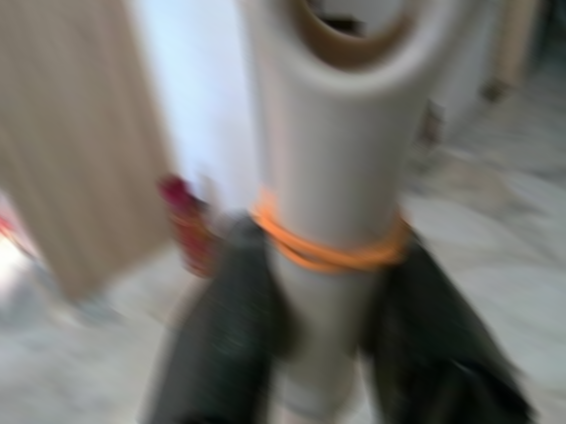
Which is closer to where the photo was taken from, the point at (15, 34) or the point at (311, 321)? point at (311, 321)
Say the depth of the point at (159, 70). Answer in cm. 107
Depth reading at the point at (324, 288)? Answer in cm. 6
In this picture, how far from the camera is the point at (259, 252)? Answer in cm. 7
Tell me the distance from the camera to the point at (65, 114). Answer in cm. 100
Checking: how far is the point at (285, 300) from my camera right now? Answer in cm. 7
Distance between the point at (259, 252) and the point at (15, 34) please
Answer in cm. 109
